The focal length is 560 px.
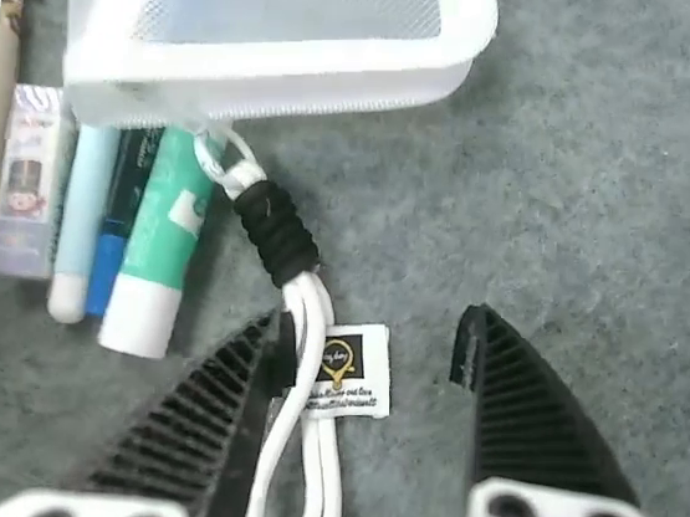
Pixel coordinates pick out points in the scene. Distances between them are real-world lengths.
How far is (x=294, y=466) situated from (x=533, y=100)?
0.141 m

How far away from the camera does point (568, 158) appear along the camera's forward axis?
0.607 feet

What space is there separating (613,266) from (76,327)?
0.557ft

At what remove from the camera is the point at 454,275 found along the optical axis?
18.2 centimetres

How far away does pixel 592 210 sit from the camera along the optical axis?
183 millimetres

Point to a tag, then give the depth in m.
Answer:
(347, 370), 0.176 m

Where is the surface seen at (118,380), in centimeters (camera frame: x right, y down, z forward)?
(-7.0, 3.8, 17.4)

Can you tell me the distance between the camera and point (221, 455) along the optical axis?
8.9 centimetres

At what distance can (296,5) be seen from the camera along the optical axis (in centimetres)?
17.0

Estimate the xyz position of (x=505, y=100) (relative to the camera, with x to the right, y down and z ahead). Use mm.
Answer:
(53, -52, 187)

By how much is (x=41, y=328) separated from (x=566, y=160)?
173mm

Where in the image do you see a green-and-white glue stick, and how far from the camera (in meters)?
[163,259], 0.163 meters

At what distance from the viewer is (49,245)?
16.5cm

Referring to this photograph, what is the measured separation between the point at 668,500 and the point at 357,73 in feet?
0.515

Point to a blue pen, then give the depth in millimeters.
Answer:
(110,265), 169 millimeters

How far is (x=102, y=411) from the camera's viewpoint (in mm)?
173

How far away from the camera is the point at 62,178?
0.168 m
